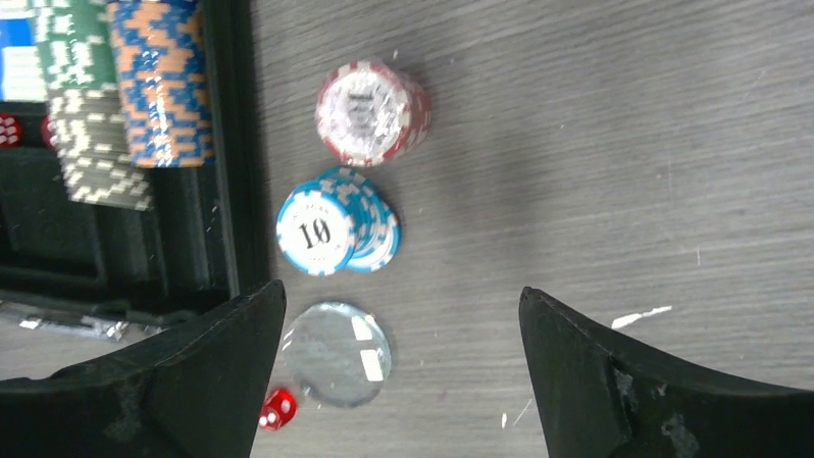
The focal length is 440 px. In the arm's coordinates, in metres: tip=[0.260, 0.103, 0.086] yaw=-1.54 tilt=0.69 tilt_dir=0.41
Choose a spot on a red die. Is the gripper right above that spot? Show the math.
Red die: at (280, 405)
Going straight down, the gripper lands at: (445, 244)
Offset right in the picture ~ -0.097 m
Offset up in the picture ~ -0.106 m
Picture right, in the arm's axes = (cos(yaw), sin(yaw)) = (cos(-1.54), sin(-1.54)) = (0.031, -1.000)
Picture up, in the arm's axes = (-sin(yaw), cos(yaw)) = (1.000, 0.031)
Move = offset right * picture right + offset up * picture up = -0.097 * (0.031, -1.000) + (-0.106) * (1.000, 0.031) = (-0.109, 0.094) m
Goal = tip + move = (0.260, 0.103) + (-0.109, 0.094) = (0.151, 0.197) m
Length of the move = sqrt((-0.109)**2 + 0.094**2) = 0.144 m
Lined up (within 0.02 m)? 0.144 >= 0.02, so no
